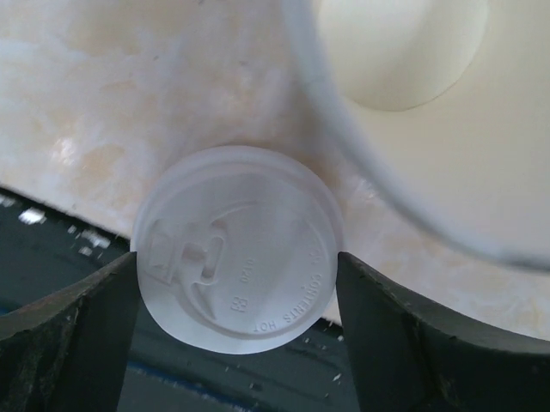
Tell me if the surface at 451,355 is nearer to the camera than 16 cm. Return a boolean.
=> True
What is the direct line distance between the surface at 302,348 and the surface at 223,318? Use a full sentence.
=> Measured point to point, the surface at 302,348 and the surface at 223,318 are 6.3 cm apart.
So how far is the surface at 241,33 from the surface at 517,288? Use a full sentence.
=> The direct distance between the surface at 241,33 and the surface at 517,288 works out to 16.8 cm.
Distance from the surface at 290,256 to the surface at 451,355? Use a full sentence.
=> The distance from the surface at 451,355 to the surface at 290,256 is 7.7 cm.
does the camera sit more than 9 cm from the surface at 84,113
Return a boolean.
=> True
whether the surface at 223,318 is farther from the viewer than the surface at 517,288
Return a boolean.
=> False
